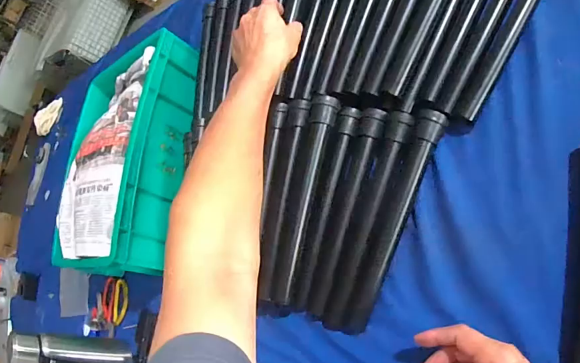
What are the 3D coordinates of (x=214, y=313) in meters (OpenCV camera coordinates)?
(-0.053, 0.086, 0.260)

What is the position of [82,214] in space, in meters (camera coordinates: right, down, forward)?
(-0.344, 0.048, 0.606)

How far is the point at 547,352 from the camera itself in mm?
292

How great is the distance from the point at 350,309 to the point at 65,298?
817 millimetres

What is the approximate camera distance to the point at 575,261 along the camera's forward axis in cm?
29.6

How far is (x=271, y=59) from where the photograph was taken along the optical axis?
0.443 meters

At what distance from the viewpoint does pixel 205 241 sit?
299 mm

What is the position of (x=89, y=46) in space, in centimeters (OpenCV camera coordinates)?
(-158.9, -102.0, 274.6)

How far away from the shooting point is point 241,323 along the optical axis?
0.272m

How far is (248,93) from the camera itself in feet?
1.321

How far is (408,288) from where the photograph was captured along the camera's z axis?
0.398 m

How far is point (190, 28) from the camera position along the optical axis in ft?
2.958

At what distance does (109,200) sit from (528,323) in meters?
0.581

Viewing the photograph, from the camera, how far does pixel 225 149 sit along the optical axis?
14.02 inches
